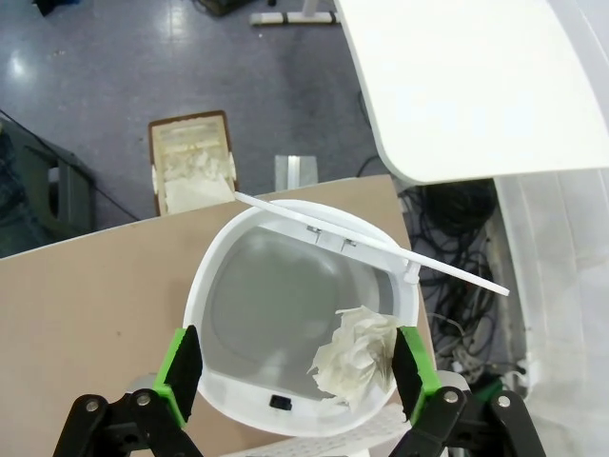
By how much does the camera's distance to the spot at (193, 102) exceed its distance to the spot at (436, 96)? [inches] 31.9 in
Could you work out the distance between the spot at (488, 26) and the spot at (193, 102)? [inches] 42.0 in
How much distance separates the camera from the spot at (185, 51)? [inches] 48.2 in
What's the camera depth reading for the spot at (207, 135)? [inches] 42.3 in
